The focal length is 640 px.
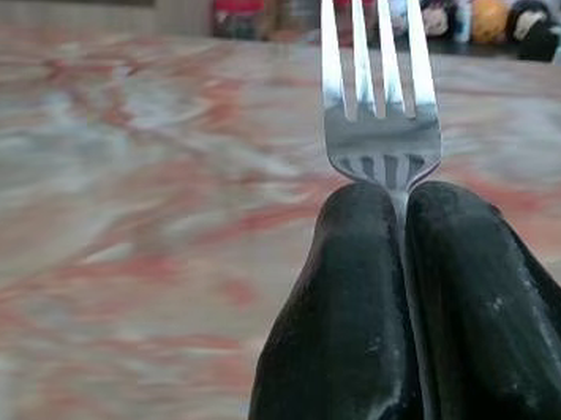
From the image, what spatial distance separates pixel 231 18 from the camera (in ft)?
4.175

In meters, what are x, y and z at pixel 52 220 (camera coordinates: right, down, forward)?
(-0.137, 0.005, 0.402)

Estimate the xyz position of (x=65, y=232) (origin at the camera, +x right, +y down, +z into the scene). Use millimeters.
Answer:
(-125, 12, 388)

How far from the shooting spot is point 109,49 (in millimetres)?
811

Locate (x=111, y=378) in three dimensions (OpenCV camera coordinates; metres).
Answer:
(-0.070, 0.069, 0.283)

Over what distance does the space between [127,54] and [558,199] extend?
555 mm

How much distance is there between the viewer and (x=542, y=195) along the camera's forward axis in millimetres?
421

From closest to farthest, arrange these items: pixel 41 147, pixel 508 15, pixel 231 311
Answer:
pixel 231 311 < pixel 41 147 < pixel 508 15

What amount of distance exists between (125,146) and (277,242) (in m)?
0.185

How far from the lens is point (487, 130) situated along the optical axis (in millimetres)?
527

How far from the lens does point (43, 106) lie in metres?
0.584

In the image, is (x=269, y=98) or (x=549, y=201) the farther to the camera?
(x=269, y=98)

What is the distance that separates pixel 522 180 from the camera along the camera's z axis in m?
0.441

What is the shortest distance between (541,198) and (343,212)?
371mm

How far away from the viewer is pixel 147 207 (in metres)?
0.413

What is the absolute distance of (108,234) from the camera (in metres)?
0.387

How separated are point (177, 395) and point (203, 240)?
119 millimetres

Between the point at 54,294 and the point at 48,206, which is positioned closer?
the point at 54,294

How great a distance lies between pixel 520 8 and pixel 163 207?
123.5 centimetres

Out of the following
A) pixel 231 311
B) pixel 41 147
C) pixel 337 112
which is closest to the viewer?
pixel 337 112

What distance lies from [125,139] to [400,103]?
416 mm

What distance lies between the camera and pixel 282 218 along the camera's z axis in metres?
0.398

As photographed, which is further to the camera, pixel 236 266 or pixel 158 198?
pixel 158 198
